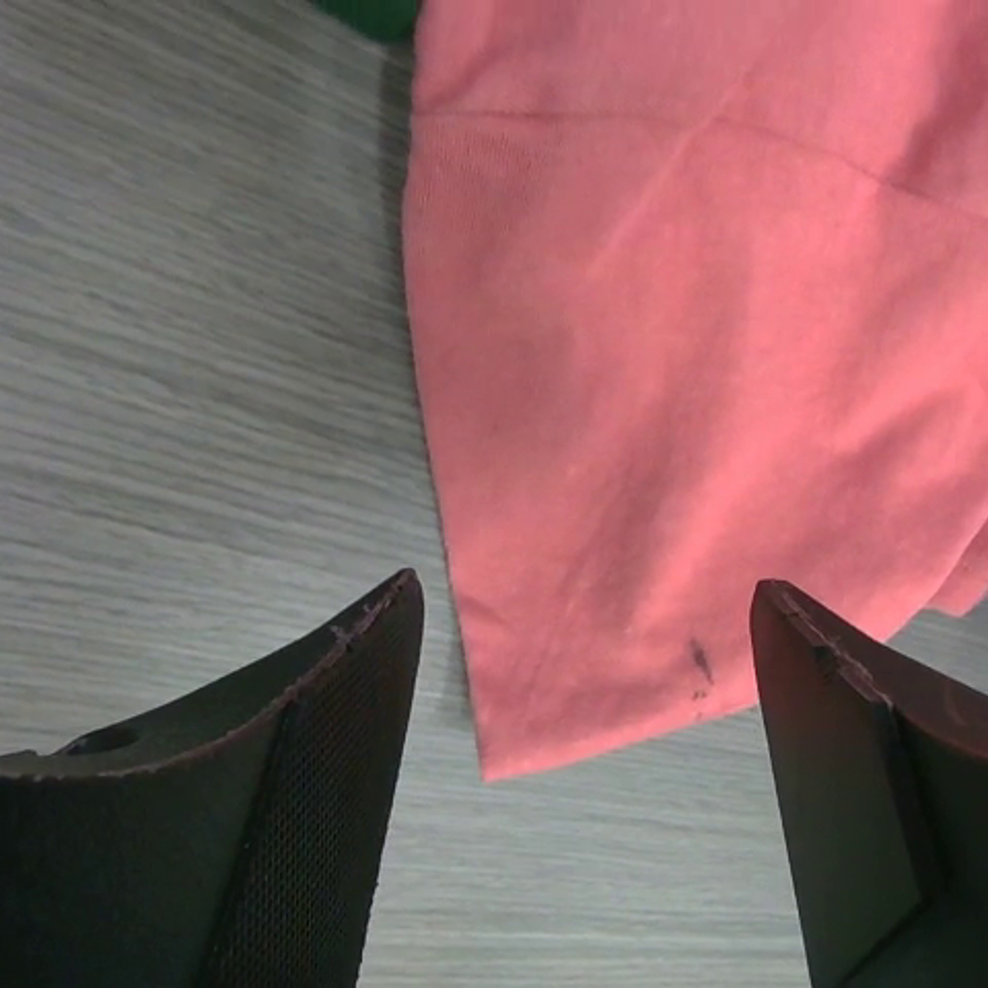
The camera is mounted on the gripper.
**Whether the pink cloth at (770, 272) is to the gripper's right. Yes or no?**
Yes

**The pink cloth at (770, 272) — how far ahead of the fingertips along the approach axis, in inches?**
About 3.2 inches, forward only.

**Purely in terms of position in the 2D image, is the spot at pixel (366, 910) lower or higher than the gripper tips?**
In the 2D image, the spot at pixel (366, 910) appears lower than the gripper tips.

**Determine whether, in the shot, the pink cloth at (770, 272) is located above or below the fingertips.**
In the shot, the pink cloth at (770, 272) is above the fingertips.

